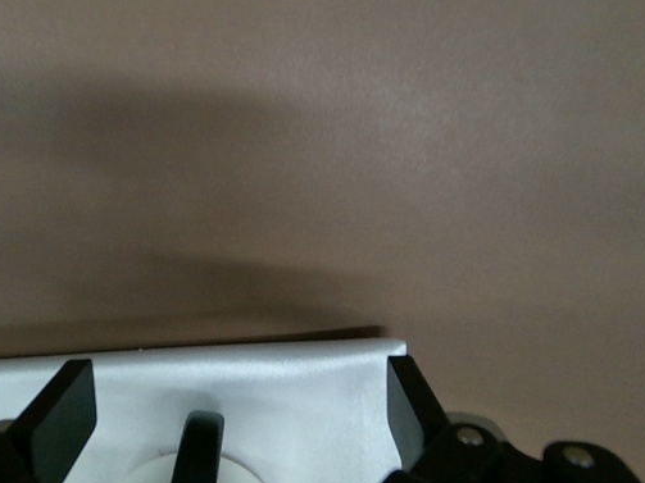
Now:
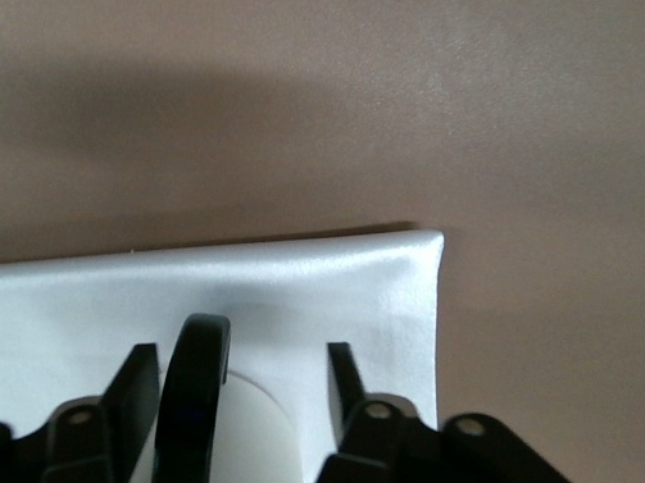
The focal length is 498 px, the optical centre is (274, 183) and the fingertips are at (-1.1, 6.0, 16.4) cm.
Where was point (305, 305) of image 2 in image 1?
[290, 403]
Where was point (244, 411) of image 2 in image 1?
out of view
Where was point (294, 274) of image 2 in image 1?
[280, 376]
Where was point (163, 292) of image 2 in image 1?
[167, 391]
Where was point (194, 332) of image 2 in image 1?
[195, 430]
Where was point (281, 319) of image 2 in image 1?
[269, 415]
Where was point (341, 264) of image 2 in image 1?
[320, 366]
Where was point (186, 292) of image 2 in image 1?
[187, 391]
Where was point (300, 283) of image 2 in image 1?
[285, 385]
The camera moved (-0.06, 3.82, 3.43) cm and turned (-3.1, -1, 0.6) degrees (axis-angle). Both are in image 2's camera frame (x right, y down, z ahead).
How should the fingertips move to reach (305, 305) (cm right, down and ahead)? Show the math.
Same point in image 1: (290, 403)
Lens distortion: small
With the camera's turn undone = (290, 403) rotated by (3.1, 1, -0.6) degrees = (300, 371)
Disparity in y = 371 - 305 = 66 px
Pixels from centre = 371 - 183 = 188 px
Depth = (focal length * move down - pixels from centre * move ahead) / disparity = (498 * 3.82 - 188 * 3.43) / 66 = (1902.36 - 644.84) / 66 = 1257.52 / 66 = 19.1 cm
Right of the camera = (x - centre x) * depth / focal length = (305 - 274) * 19.1 / 498 = 1.2 cm
Down from the camera = (y - centre y) * depth / focal length = (305 - 183) * 19.1 / 498 = 4.7 cm
Offset = (right, down, depth) - fingertips = (1.2, 4.7, 19.1) - (-1.1, 6.0, 16.4) = (2.3, -1.3, 2.7) cm
If I closed now, would that point be between the fingertips? no
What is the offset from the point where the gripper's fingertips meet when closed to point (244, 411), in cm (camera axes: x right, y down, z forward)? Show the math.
Same point in image 1: out of view, so can't triangulate
Depth by eye: about 19.4 cm
Right of the camera = (x - centre x) * depth / focal length = (244 - 274) * 19.4 / 498 = -1.2 cm
Down from the camera = (y - centre y) * depth / focal length = (411 - 183) * 19.4 / 498 = 8.9 cm
Offset = (right, down, depth) - fingertips = (-1.2, 8.9, 19.4) - (-1.1, 6.0, 16.4) = (-0.1, 2.9, 3.0) cm
If I closed now, would that point be between the fingertips? no
